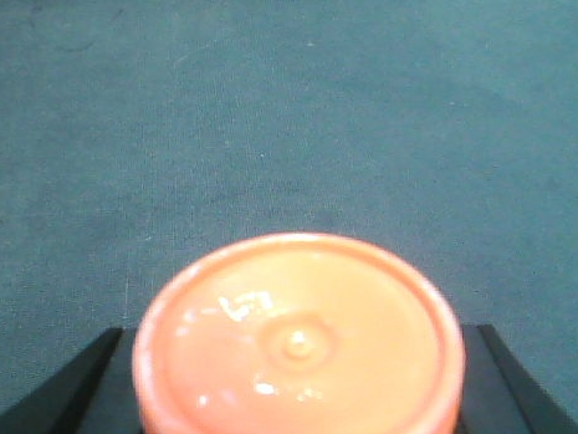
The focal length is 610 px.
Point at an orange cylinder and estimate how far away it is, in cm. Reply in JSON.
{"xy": [300, 356], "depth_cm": 8.7}
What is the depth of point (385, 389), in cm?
8.3
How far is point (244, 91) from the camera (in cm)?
63.2
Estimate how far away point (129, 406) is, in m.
0.092
